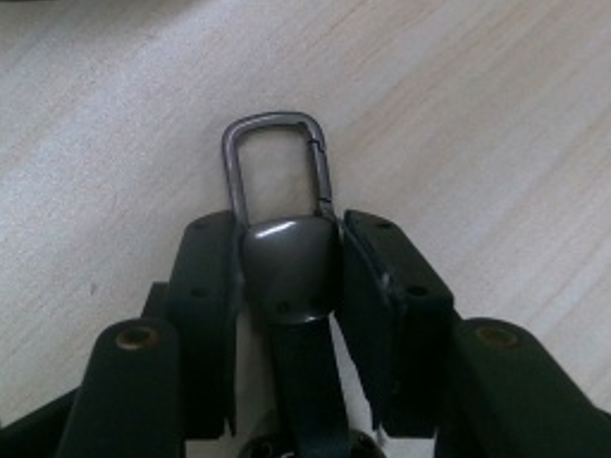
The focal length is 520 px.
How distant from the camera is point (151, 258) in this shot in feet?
0.349

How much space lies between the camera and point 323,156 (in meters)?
0.112

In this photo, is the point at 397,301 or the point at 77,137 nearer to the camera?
the point at 397,301

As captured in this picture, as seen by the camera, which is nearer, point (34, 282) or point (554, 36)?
point (34, 282)

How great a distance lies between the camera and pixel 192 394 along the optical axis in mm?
72

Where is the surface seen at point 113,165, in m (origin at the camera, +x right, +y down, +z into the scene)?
(-0.040, -0.013, 0.103)

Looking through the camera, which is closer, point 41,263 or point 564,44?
point 41,263

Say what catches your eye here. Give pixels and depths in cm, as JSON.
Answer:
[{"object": "metal snap hook", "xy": [275, 161], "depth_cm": 11.1}]

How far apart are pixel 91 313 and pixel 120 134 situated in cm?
3.8

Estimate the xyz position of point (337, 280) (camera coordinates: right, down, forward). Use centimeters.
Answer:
(0.5, 0.9, 9.2)

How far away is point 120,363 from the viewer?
2.43 inches

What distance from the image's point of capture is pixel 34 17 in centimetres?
9.7

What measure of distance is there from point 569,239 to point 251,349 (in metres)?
0.082

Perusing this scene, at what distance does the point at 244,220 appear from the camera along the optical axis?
10.6 centimetres

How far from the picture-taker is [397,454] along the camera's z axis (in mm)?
112

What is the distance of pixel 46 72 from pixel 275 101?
47mm

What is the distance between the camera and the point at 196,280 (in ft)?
0.249

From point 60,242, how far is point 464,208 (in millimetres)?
89
